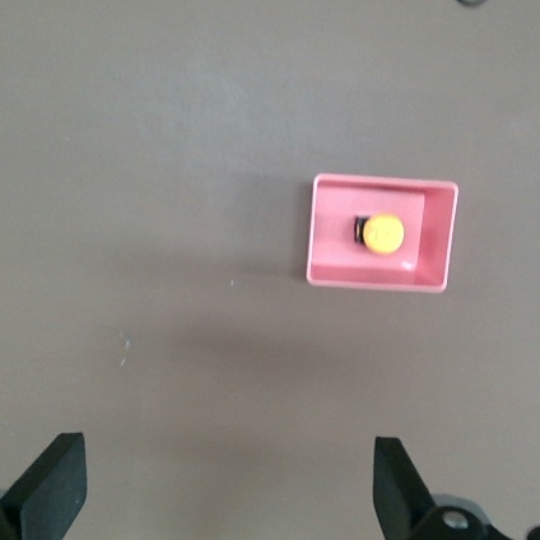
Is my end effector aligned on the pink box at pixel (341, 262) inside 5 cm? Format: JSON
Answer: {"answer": false}
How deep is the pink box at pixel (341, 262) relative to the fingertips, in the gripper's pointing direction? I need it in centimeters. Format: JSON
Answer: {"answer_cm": 40.6}
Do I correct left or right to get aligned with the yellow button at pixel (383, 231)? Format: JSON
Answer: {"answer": "right"}
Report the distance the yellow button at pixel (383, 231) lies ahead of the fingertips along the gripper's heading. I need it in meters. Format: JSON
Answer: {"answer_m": 0.332}
